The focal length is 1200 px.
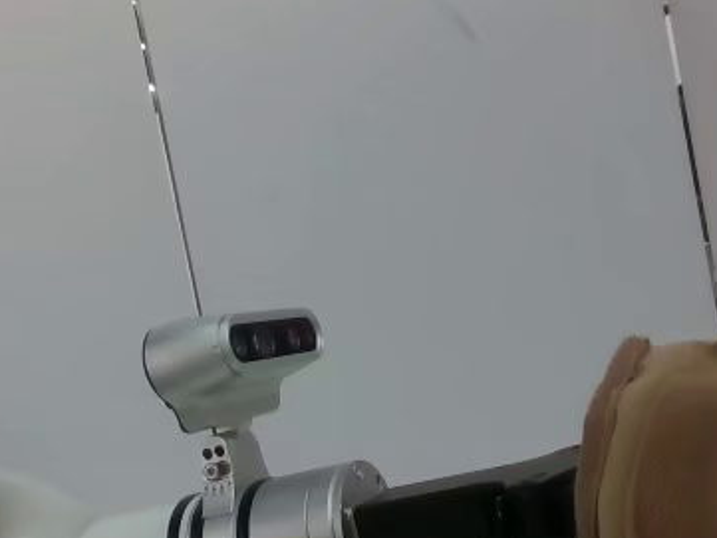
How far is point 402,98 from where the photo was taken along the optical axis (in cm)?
89.1

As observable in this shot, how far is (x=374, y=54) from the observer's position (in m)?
0.888

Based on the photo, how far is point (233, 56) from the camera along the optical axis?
0.863m

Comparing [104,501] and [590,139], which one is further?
[590,139]

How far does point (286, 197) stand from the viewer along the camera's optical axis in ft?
2.840

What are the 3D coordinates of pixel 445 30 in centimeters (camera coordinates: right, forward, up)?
(6.4, 90.3, 17.4)

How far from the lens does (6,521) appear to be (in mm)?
556

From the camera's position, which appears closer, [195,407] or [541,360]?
[195,407]

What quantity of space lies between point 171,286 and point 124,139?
10.7 cm

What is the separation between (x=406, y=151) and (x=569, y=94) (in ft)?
0.443

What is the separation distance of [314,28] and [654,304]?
0.329 m

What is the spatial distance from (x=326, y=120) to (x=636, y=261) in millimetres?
260

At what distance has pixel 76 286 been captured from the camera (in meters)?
0.826

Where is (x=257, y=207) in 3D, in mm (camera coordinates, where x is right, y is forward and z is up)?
(-72, 860, 44)

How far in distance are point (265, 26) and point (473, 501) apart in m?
0.491

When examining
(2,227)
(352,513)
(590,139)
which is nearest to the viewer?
(352,513)

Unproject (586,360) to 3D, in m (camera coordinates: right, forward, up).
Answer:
(0.172, 0.912, -0.069)

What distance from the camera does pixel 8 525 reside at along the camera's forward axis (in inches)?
21.88

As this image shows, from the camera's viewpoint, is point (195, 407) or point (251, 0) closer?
point (195, 407)

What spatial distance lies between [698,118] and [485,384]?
25.8cm

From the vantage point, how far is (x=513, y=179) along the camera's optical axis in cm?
90.8

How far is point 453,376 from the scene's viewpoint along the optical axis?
34.90 inches

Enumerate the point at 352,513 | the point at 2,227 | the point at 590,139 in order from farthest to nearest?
the point at 590,139 > the point at 2,227 > the point at 352,513
